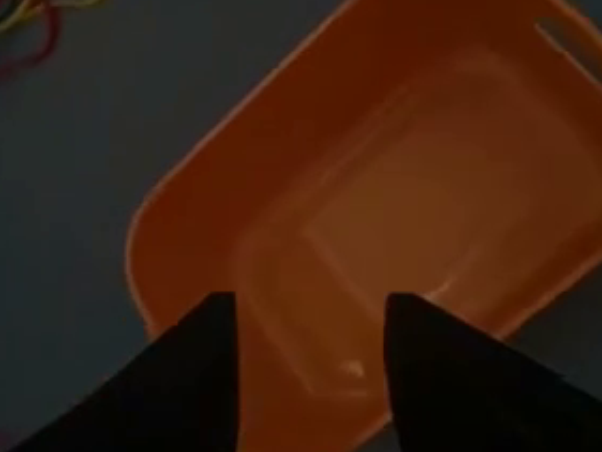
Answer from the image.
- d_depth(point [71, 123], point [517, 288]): 9 cm
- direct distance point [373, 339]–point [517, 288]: 5 cm
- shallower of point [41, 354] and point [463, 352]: point [463, 352]
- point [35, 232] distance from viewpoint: 33 cm
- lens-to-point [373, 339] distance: 26 cm
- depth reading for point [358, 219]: 26 cm
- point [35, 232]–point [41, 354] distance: 6 cm
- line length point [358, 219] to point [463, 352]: 18 cm
